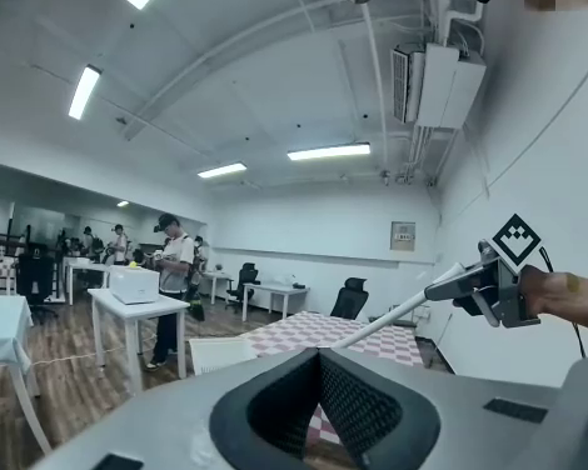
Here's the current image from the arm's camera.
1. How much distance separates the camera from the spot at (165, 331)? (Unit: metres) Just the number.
1.63
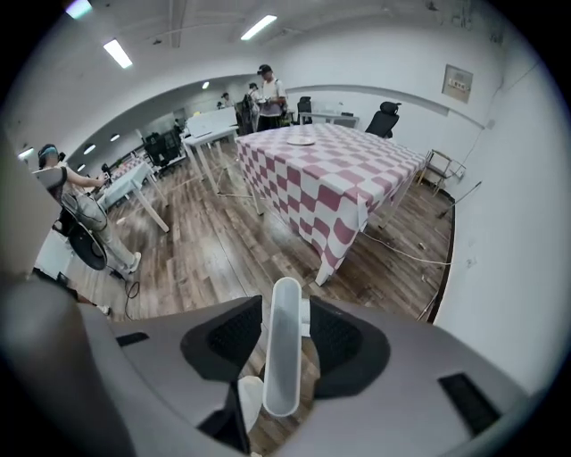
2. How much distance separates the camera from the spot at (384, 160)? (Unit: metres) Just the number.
0.49
